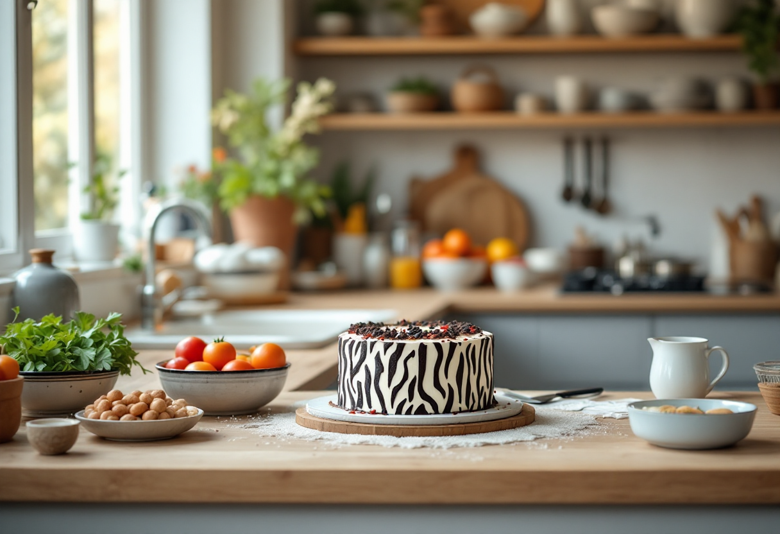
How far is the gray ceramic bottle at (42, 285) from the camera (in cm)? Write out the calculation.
Edge pixels: (39, 248), (39, 321)
True size: about 14.7 cm
Apparent size = 321 - 248 = 73 px
Focal length: about 930 px
Depth = focal length * true size / apparent size = 930 * 14.7 / 73 = 187.3 cm
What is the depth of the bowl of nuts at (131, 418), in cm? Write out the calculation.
Edge pixels: (74, 416), (203, 416)
True size: about 16.9 cm
Apparent size = 203 - 74 = 129 px
Depth = focal length * true size / apparent size = 930 * 16.9 / 129 = 121.8 cm
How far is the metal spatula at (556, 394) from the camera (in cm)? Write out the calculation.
Edge pixels: (495, 393), (602, 392)
True size: about 17.5 cm
Apparent size = sqrt((602 - 495)^2 + (393 - 392)^2) = 107 px
Depth = focal length * true size / apparent size = 930 * 17.5 / 107 = 152.1 cm
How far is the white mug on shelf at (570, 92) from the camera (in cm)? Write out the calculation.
Edge pixels: (570, 75), (570, 113)
True size: about 15.7 cm
Apparent size = 113 - 75 = 38 px
Depth = focal length * true size / apparent size = 930 * 15.7 / 38 = 384.2 cm
